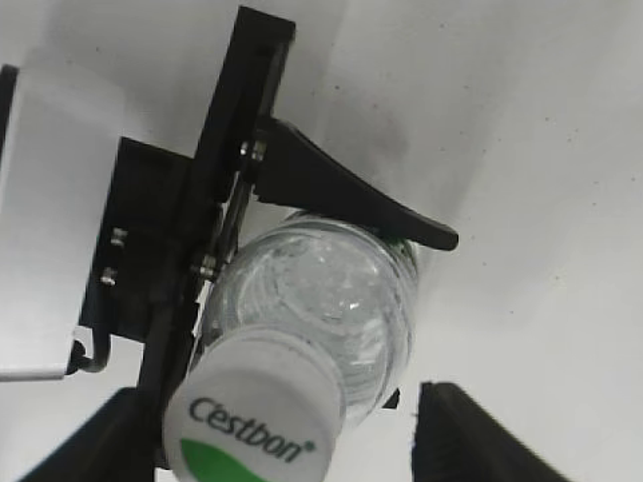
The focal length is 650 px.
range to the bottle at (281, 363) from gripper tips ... 1.6 centimetres
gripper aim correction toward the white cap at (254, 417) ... 0.5 centimetres to the left, then 0.9 centimetres up
